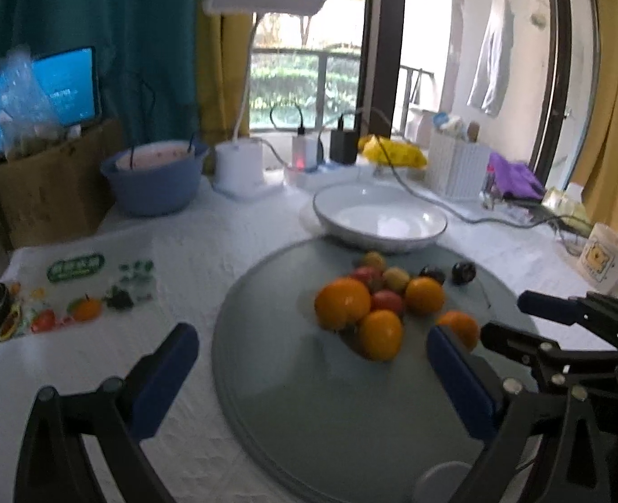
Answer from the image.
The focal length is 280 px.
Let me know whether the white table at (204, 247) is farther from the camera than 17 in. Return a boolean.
false
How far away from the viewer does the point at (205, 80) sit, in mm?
roughly 367 mm
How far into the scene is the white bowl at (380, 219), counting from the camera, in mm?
roughly 368 mm
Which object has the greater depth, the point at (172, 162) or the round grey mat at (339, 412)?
the point at (172, 162)
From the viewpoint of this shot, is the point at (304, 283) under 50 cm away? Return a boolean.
true
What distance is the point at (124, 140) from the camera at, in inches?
roughly 15.6 in
